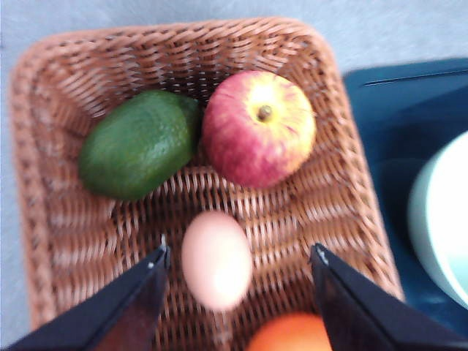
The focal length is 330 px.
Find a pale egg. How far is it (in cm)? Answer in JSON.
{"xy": [216, 259], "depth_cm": 20.0}
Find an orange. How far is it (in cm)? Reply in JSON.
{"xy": [288, 333], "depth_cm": 19.2}
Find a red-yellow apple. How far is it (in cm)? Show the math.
Position in the image: (257, 128)
Edges: (235, 183), (281, 76)
Apparent size = sqrt((281 - 235)**2 + (183 - 76)**2) = 116 px
Real size ~ 7.0 cm
Distance = focal length * real size / apparent size = 330 * 7.0 / 116 = 19.9 cm
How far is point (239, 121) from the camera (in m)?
0.18
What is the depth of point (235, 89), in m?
0.19
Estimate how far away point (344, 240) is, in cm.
21.7
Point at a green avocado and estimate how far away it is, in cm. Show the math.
Position in the image: (137, 143)
Edges: (86, 187), (196, 100)
Apparent size = sqrt((196 - 86)**2 + (187 - 100)**2) = 140 px
Real size ~ 8.7 cm
Distance = focal length * real size / apparent size = 330 * 8.7 / 140 = 20.5 cm
